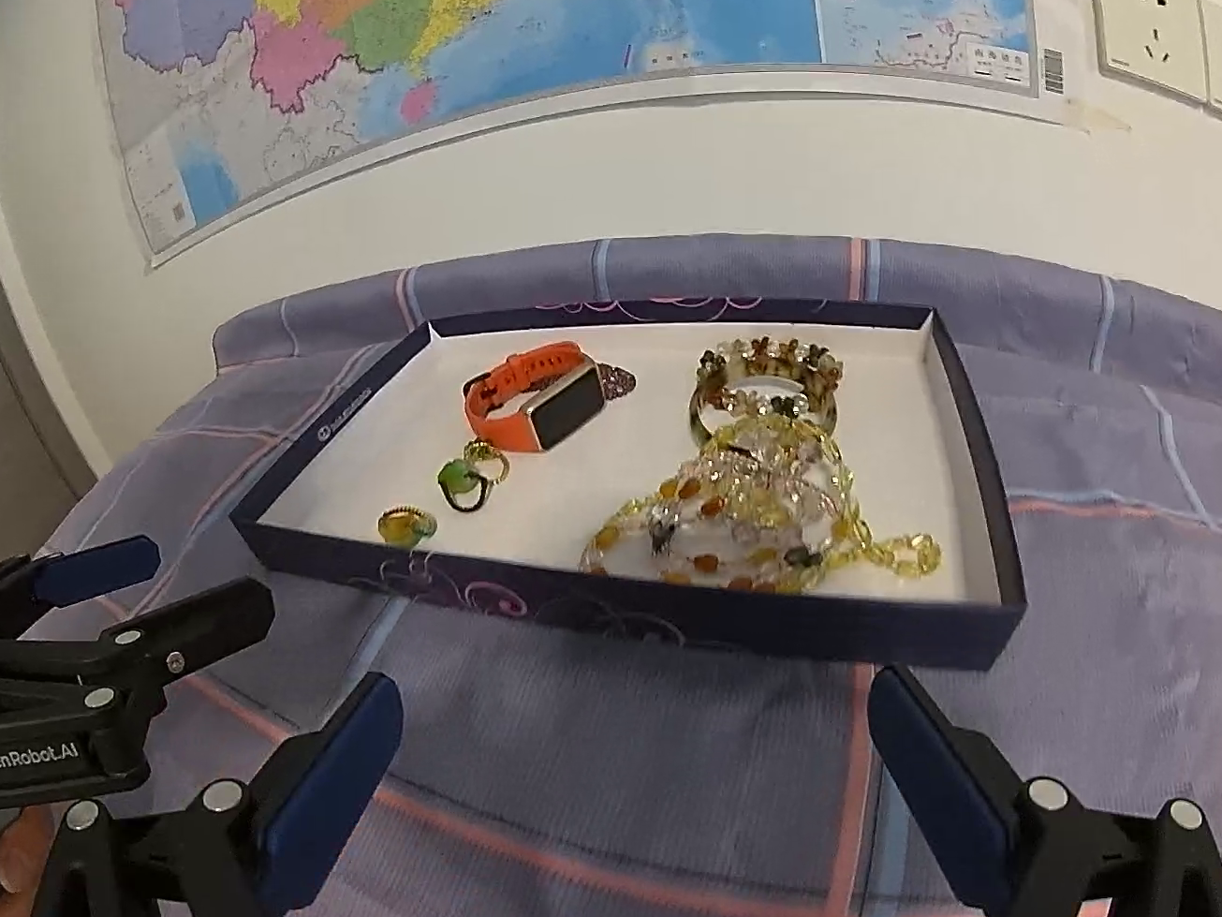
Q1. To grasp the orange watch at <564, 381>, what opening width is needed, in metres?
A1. 0.062 meters

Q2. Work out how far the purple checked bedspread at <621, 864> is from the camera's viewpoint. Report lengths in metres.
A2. 0.123 meters

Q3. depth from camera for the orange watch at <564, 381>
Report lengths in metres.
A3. 0.245 meters

